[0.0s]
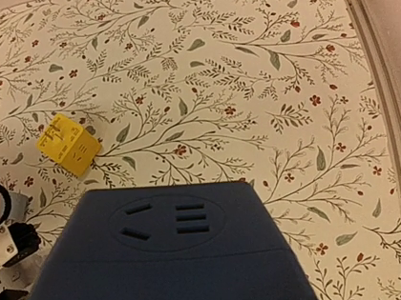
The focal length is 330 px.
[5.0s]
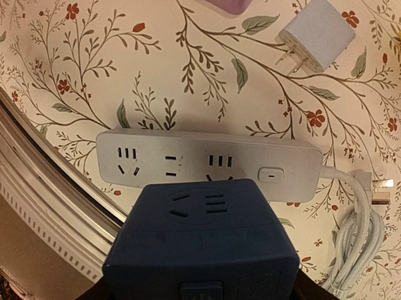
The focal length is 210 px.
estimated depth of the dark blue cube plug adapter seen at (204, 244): 0.059 meters
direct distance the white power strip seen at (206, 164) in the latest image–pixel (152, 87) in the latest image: 0.078 meters
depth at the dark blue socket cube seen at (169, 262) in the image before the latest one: 0.067 meters
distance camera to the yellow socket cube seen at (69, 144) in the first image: 0.405 meters
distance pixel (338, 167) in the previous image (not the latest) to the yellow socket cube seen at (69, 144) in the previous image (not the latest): 0.361 meters
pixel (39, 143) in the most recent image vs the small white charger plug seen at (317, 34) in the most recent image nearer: the small white charger plug seen at (317, 34) in the most recent image
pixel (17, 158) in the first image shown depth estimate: 0.476 meters
